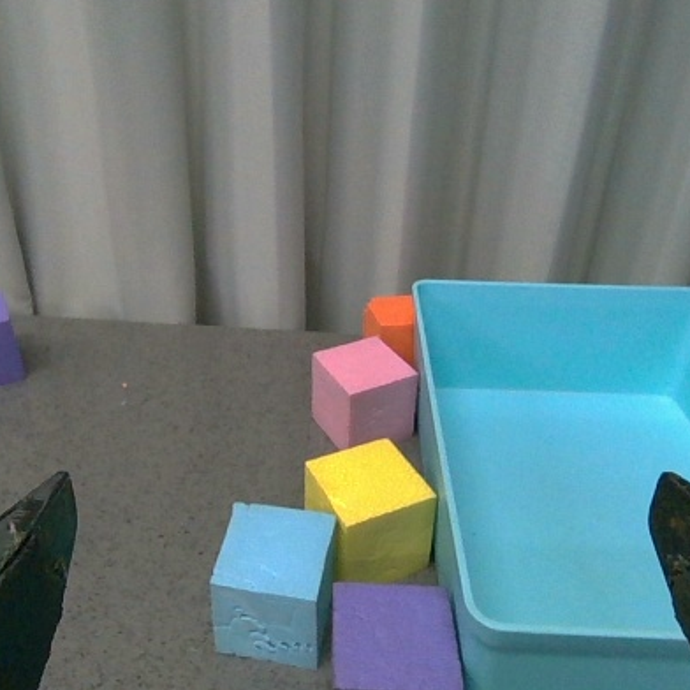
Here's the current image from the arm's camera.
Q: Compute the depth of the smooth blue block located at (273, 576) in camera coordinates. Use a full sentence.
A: In this image, the depth of the smooth blue block located at (273, 576) is roughly 36.8 cm.
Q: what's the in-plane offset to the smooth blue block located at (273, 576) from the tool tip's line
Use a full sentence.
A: In the plane at right angles to the fingers, the tool must move to align with the smooth blue block located at (273, 576) by 1.8 cm left and 22.5 cm down.
